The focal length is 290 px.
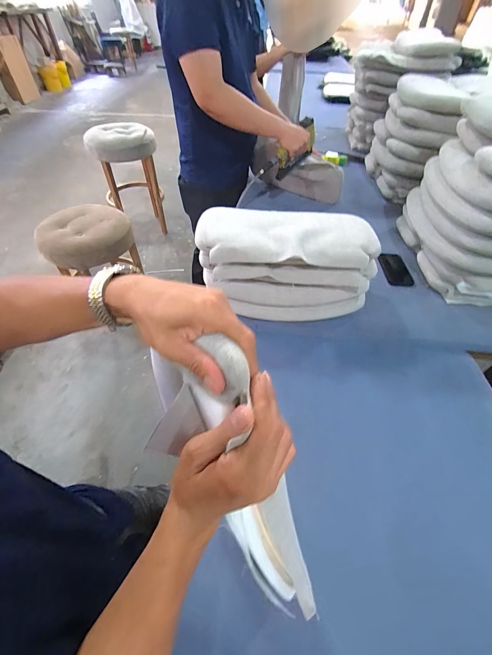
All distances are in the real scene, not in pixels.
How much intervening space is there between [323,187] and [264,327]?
0.746m

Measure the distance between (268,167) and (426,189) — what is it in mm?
538

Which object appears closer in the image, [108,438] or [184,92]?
[184,92]

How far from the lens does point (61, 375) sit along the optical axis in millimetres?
1615

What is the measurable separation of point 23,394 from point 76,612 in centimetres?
159.2

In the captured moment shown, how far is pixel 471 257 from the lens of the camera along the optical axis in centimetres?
75.0

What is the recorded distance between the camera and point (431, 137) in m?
1.019

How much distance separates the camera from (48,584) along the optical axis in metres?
0.242

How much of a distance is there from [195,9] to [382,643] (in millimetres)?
1534

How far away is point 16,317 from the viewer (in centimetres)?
29.6

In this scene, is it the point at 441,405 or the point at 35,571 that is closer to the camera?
the point at 35,571

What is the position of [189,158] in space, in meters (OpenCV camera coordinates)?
(-0.223, -0.665, 1.137)

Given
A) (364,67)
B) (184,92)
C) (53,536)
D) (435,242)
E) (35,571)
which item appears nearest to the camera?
(35,571)

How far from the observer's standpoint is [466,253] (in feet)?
2.487

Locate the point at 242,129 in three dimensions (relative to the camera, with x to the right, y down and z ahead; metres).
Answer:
(-0.012, -0.675, 0.989)

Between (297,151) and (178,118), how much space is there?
429 mm

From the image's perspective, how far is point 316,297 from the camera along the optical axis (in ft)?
2.451

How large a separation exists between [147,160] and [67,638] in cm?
240.4

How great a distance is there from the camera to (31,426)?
4.607 ft

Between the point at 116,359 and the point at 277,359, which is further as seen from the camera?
the point at 116,359

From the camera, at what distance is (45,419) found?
1.438 meters

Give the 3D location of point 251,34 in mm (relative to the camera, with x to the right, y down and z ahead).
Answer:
(20, -982, 973)

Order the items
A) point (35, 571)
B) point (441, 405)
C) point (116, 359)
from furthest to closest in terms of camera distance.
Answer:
1. point (116, 359)
2. point (441, 405)
3. point (35, 571)
